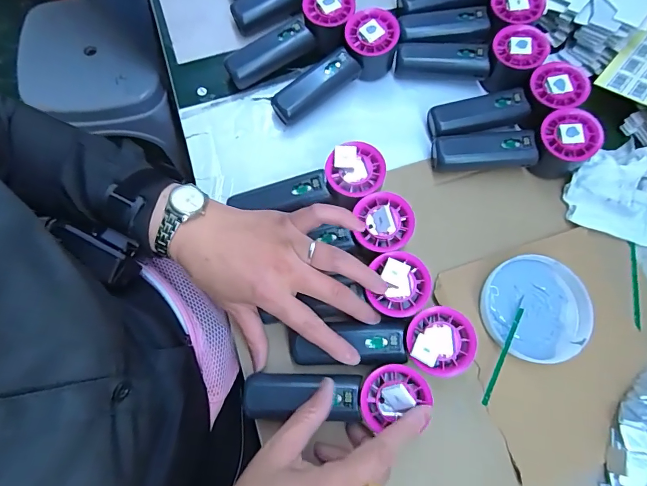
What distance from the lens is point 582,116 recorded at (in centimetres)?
38.6

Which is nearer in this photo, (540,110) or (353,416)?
(353,416)

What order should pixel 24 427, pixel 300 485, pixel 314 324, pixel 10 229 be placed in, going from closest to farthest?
pixel 24 427 < pixel 10 229 < pixel 300 485 < pixel 314 324

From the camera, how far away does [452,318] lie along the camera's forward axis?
1.089 ft

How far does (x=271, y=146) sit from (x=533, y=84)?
0.940ft

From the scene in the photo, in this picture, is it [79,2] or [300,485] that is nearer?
[300,485]

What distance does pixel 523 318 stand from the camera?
377 millimetres

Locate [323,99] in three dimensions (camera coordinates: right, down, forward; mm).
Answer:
(0, -160, 434)

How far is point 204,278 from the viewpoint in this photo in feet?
1.038

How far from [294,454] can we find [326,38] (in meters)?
0.413

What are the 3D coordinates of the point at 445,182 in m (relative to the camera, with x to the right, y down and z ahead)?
(0.134, -0.066, 0.424)

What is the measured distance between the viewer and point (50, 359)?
195mm

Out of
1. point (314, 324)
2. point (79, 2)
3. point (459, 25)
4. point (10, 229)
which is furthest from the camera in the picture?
point (79, 2)

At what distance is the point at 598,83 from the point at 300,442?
1.580ft

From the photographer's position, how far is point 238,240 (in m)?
0.310

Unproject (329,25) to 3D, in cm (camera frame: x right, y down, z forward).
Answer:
(0.7, -23.7, 42.0)

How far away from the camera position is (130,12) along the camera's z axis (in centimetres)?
75.3

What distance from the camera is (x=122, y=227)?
0.323 m

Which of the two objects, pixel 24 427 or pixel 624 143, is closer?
pixel 24 427

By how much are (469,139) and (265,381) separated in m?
0.314

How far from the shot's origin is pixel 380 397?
1.043ft

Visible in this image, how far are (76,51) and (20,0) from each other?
87.1 centimetres

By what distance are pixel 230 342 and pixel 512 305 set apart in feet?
0.951
